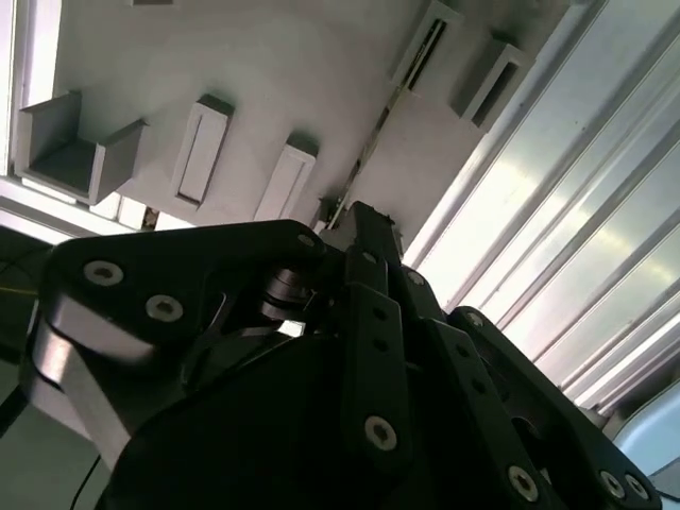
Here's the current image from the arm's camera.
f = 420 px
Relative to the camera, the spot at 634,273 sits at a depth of 26.5 cm.
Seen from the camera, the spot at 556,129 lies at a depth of 22.0 cm.
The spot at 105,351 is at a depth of 7.0 cm.
